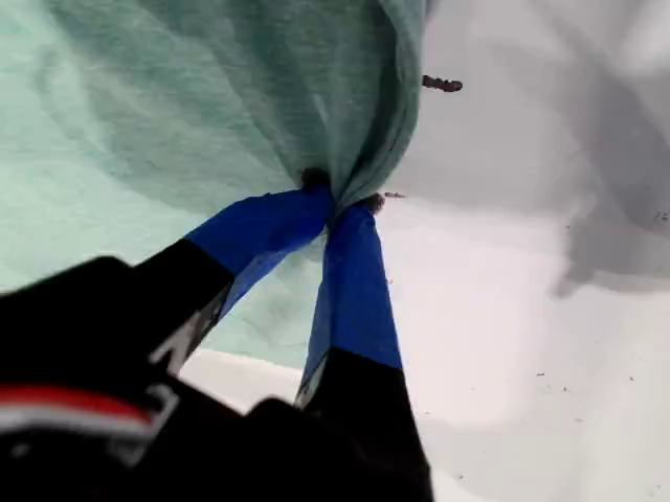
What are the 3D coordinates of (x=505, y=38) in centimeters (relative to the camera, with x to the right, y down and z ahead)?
(4.4, -5.4, 13.2)

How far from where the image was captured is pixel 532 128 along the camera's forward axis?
144 millimetres

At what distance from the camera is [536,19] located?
0.128 metres

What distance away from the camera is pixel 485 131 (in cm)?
14.8

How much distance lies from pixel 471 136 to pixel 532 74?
0.074ft

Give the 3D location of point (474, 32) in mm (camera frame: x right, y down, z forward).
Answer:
(37, -56, 133)

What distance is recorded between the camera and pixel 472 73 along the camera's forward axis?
13.9 cm

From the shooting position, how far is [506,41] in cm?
13.3

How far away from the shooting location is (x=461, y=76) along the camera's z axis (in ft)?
0.460

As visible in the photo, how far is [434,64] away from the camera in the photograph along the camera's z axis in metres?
0.140

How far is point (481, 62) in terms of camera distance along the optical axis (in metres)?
0.137

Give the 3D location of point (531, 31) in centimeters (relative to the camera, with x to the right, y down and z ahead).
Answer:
(5.0, -5.5, 13.0)

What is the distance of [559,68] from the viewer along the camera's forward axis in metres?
0.133
